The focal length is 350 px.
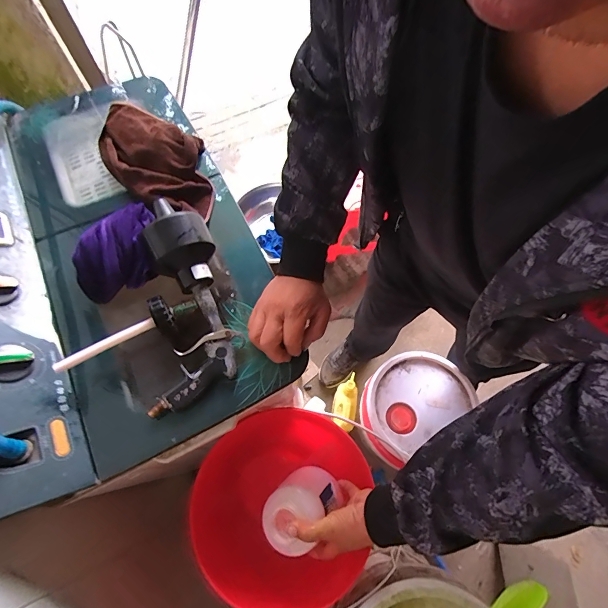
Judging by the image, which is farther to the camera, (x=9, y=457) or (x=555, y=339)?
(x=9, y=457)

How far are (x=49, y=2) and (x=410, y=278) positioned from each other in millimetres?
1136

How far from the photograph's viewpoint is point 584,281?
0.206m

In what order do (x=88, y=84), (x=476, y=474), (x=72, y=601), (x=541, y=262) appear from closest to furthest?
(x=541, y=262) < (x=476, y=474) < (x=72, y=601) < (x=88, y=84)

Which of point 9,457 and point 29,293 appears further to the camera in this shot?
point 29,293

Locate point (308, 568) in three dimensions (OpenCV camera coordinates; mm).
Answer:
(8, 452, 605)

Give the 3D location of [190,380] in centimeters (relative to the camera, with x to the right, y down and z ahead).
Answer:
(-15.4, 10.4, 48.1)

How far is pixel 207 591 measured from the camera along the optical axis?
2.623 feet

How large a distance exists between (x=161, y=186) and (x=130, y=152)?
0.098m

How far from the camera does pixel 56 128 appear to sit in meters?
0.693

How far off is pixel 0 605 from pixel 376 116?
2.081 feet

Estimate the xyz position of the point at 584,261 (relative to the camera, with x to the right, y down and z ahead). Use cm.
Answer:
(15.9, -2.4, 20.0)

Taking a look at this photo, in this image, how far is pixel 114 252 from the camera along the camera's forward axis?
525 millimetres

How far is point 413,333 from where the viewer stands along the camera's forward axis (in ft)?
4.620

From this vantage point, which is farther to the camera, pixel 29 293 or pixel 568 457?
pixel 29 293

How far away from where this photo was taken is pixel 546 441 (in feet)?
0.961

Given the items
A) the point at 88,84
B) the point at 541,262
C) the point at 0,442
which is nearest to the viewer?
the point at 541,262

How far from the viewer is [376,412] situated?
927 millimetres

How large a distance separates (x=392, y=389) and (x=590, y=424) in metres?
0.748

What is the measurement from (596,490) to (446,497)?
0.166 m

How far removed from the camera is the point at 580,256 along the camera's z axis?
201 mm

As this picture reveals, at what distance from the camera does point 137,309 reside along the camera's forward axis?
1.990ft

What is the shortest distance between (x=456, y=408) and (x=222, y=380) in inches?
28.66
